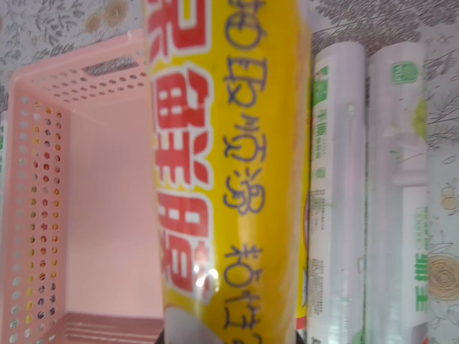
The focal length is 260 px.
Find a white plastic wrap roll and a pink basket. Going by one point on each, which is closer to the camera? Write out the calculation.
White plastic wrap roll: pixel (337, 99), depth ≈ 26.1 cm
Pink basket: pixel (80, 306), depth ≈ 34.8 cm
Compare the depths: 26.1 < 34.8
Closer: white plastic wrap roll
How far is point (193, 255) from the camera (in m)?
0.063
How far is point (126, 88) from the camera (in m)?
0.326
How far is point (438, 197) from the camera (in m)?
0.251
